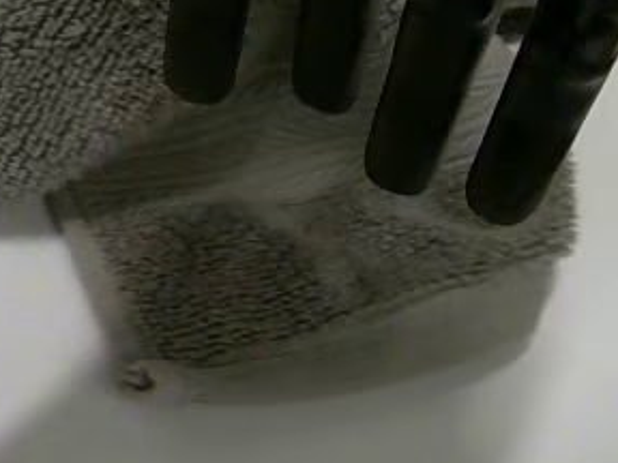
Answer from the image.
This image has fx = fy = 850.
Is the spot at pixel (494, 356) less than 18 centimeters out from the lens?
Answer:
no
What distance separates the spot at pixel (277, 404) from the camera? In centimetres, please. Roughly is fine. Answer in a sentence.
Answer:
The distance between the lens and the spot at pixel (277, 404) is 27 centimeters.
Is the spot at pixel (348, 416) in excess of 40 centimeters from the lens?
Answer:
no
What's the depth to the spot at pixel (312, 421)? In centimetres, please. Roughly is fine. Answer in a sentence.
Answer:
Seen from the camera, the spot at pixel (312, 421) lies at a depth of 27 centimeters.
